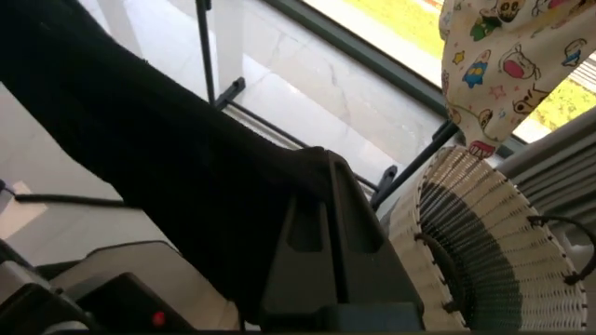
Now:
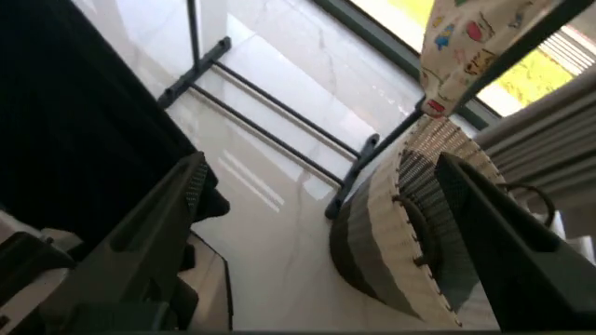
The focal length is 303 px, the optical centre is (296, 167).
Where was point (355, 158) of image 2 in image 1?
[373, 192]
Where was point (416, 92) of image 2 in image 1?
[432, 121]
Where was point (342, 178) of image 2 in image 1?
hidden
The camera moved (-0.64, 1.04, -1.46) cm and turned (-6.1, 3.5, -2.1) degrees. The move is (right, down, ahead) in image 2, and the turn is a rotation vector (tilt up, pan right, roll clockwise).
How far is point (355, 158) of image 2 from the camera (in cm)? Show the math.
Same point in image 1: (373, 192)
Lens distortion: small
Corrected for the turn = (373, 192) rotated by (6.1, -3.5, 2.1) degrees = (353, 162)
Parallax in y = 162 - 158 = 4 px, too small to triangulate
Estimated depth: about 120.1 cm
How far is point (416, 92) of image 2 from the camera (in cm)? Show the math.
Same point in image 1: (432, 121)
Lens distortion: small
Corrected for the turn = (432, 121) rotated by (6.1, -3.5, 2.1) degrees = (415, 94)
Parallax in y = 94 - 92 = 2 px, too small to triangulate
Estimated depth: about 143.3 cm
